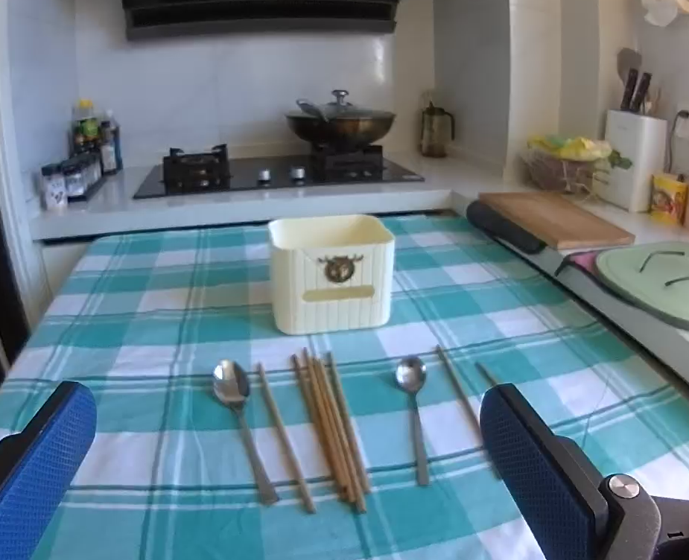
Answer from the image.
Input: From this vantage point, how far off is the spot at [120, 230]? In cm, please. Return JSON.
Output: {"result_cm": 94.3}
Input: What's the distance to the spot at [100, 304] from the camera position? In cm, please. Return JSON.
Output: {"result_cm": 66.0}
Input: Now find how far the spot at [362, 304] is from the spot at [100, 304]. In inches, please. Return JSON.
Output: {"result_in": 16.2}
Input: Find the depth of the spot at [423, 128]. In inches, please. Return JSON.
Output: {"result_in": 60.1}
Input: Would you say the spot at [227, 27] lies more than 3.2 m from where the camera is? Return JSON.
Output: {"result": false}
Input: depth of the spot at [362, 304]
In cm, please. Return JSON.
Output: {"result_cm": 61.8}
